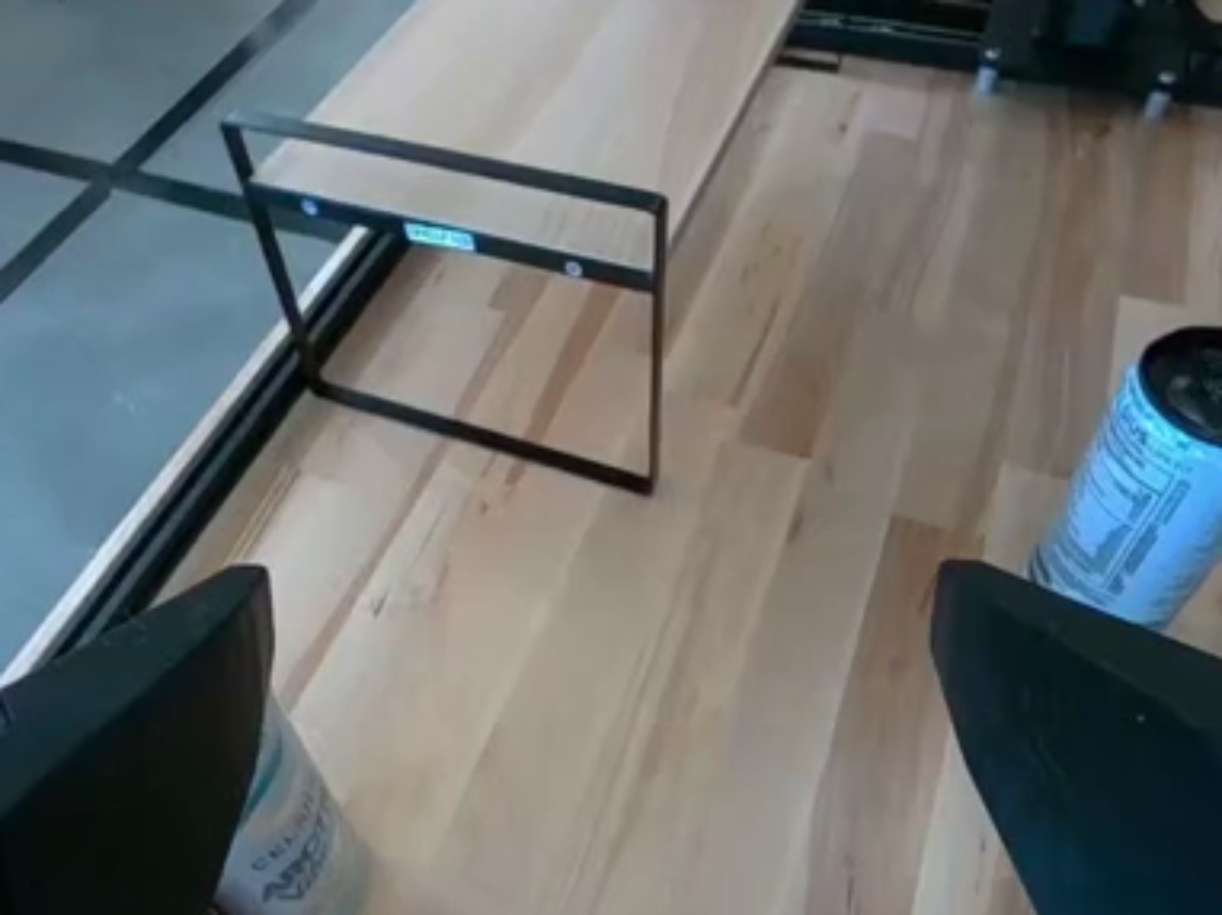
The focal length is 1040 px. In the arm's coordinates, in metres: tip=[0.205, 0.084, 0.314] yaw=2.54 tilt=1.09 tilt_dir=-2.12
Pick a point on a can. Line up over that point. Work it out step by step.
Can: pixel (1214, 423)
Where the gripper would land: below the picture
Error right in the picture ≈ 0.196 m
Error up in the picture ≈ 0.164 m
Picture right, in the arm's axes = (cos(yaw), sin(yaw)) = (cos(2.54), sin(2.54)) = (-0.824, 0.566)
Picture up, in the arm's axes = (-sin(yaw), cos(yaw)) = (-0.566, -0.824)
Move = error right * picture right + error up * picture up = 0.196 * (-0.824, 0.566) + 0.164 * (-0.566, -0.824) = (-0.254, -0.024) m
New position = tip + move = (0.205, 0.084) + (-0.254, -0.024) = (-0.049, 0.060) m
Length of the move = sqrt((-0.254)^2 + (-0.024)^2) = 0.255 m
Lined up to begin with (within 0.02 m)? 0.255 >= 0.02, so no
